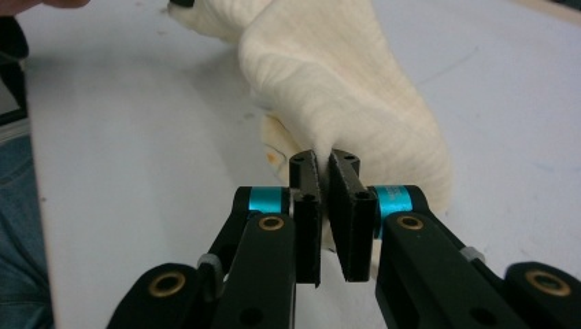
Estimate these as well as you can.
which farther the spot at x=314, y=224 vs the spot at x=376, y=162 = the spot at x=376, y=162
the cloth near x=329, y=82 observed depth = 6.3 inches
closest between the spot at x=376, y=198 and the spot at x=382, y=87 = the spot at x=376, y=198
depth to the spot at x=310, y=137 = 5.3 inches
the spot at x=143, y=87 distance to camera = 11.3 inches
estimated depth of the spot at x=395, y=121 = 6.0 inches
